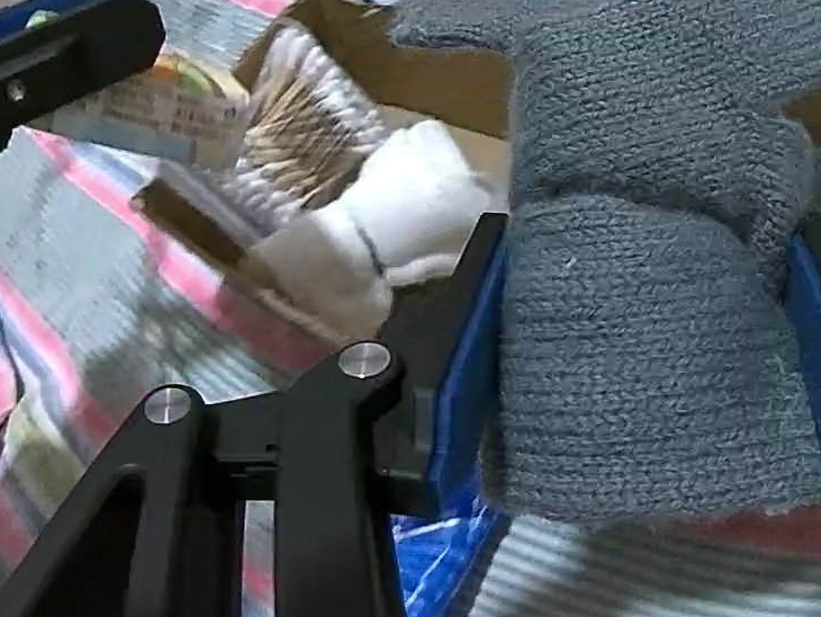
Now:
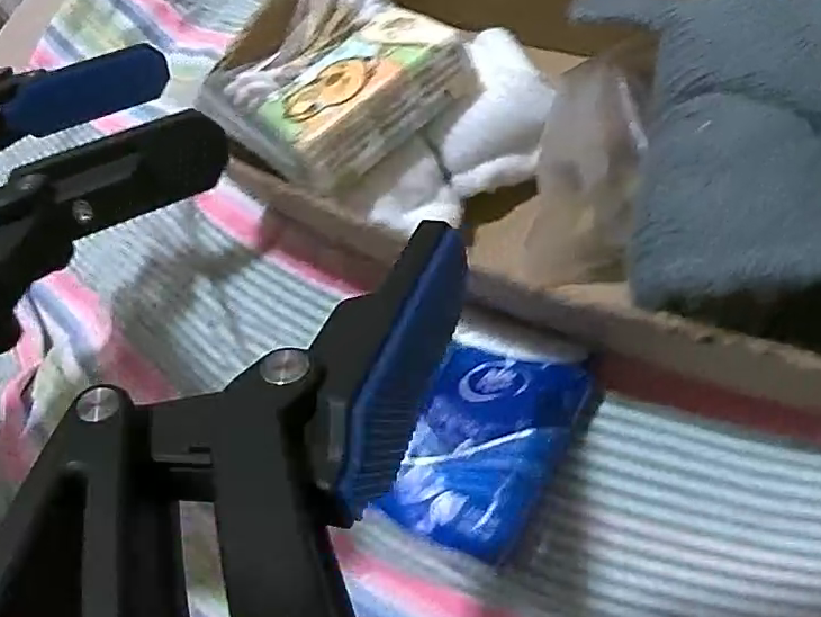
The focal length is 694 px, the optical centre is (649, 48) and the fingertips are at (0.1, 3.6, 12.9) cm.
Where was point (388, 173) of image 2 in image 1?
[329, 259]
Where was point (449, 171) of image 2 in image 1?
[382, 264]
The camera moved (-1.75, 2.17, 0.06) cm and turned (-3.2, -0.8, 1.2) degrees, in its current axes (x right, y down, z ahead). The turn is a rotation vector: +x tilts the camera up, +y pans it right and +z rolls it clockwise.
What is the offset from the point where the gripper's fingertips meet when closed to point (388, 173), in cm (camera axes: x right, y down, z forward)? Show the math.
Same point in image 1: (329, 259)
Lens distortion: too large to triangulate
Estimated depth ≈ 20.5 cm
Right of the camera ≈ -8.2 cm
Down from the camera ≈ 3.9 cm
From the fingertips = (right, down, depth) − fingertips = (-8.2, 3.9, 20.5) − (0.1, 3.6, 12.9) = (-8.3, 0.3, 7.6) cm
Is that point where the fingertips would close? no
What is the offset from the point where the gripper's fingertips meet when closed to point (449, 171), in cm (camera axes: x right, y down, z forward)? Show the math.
Same point in image 1: (382, 264)
Lens distortion: too large to triangulate
Estimated depth ≈ 22.1 cm
Right of the camera ≈ -6.7 cm
Down from the camera ≈ 4.1 cm
From the fingertips = (right, down, depth) − fingertips = (-6.7, 4.1, 22.1) − (0.1, 3.6, 12.9) = (-6.8, 0.5, 9.2) cm
Is that point where the fingertips would close? no
